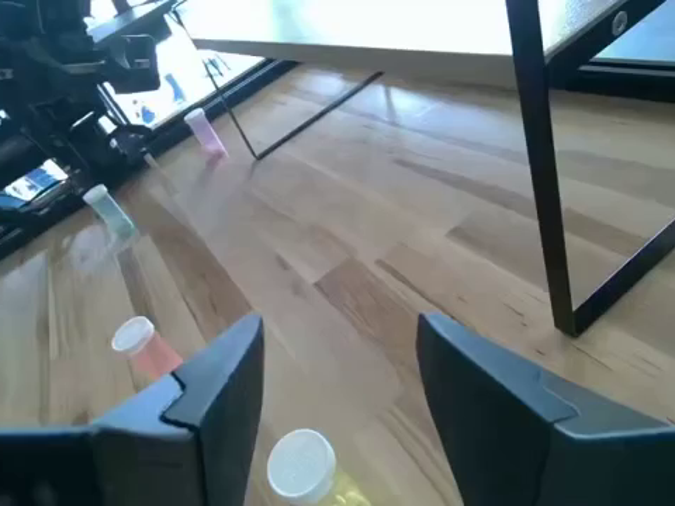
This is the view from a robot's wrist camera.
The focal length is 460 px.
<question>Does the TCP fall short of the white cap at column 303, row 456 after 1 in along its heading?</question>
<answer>yep</answer>
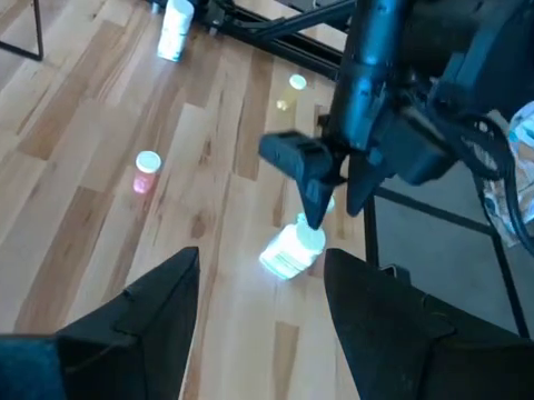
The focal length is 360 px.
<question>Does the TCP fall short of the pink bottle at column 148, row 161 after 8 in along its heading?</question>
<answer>yep</answer>
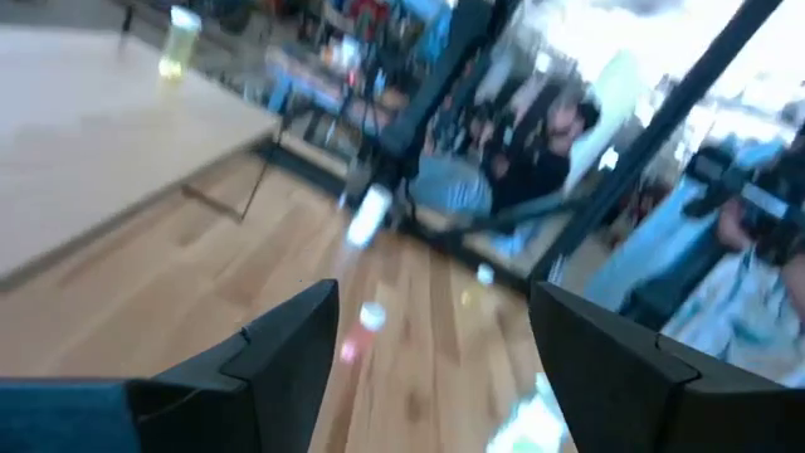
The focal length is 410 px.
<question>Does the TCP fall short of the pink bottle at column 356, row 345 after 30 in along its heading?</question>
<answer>nope</answer>
